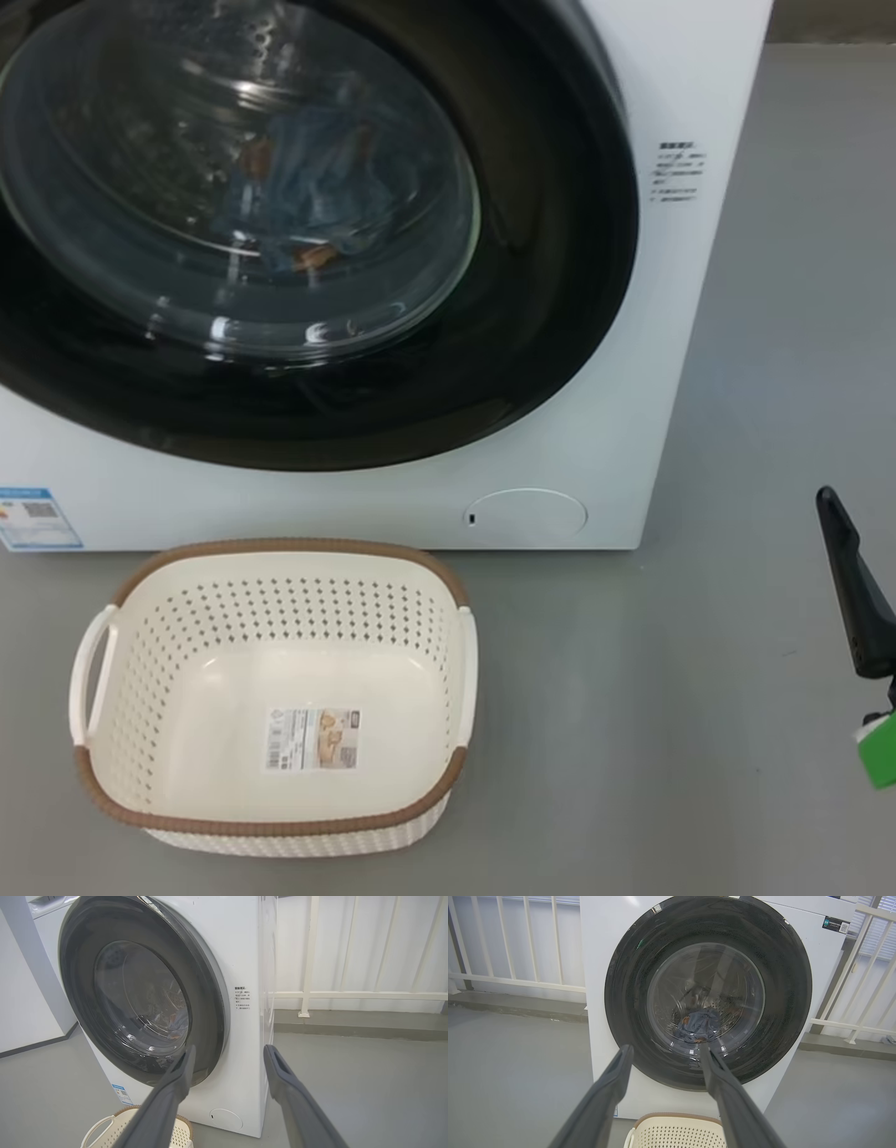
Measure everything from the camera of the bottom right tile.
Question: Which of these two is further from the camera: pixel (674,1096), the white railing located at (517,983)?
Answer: white railing located at (517,983)

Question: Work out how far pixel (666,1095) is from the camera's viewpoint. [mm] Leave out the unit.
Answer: 525

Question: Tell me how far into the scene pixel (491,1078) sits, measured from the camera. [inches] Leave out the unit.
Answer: 26.4

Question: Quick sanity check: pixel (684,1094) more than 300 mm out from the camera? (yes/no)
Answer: yes

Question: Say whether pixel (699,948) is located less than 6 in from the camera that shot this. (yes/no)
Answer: no

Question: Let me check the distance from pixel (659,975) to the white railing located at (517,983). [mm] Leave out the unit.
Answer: 1171

